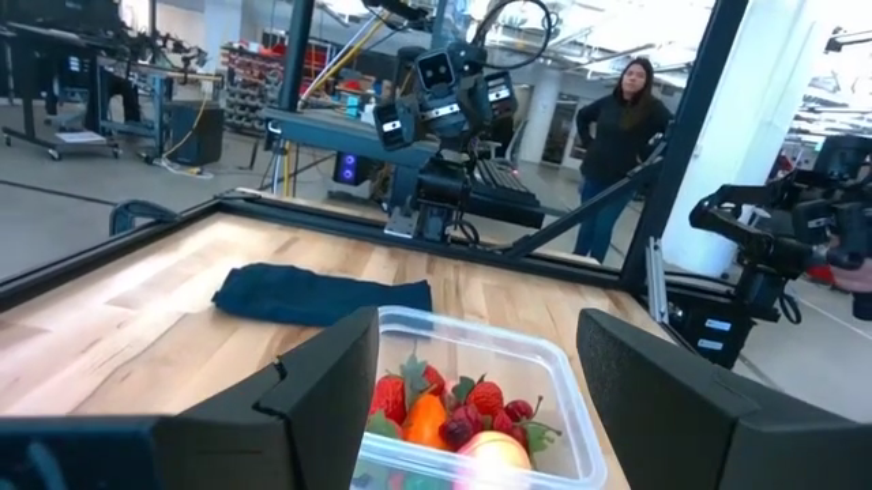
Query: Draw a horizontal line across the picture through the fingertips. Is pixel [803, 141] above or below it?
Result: above
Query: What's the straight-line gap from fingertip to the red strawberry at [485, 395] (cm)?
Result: 24.7
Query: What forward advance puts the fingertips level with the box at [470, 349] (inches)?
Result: 9.8
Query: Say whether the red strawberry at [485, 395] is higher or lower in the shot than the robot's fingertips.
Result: lower
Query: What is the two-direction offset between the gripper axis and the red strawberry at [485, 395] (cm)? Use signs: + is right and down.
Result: (2.4, 16.5)
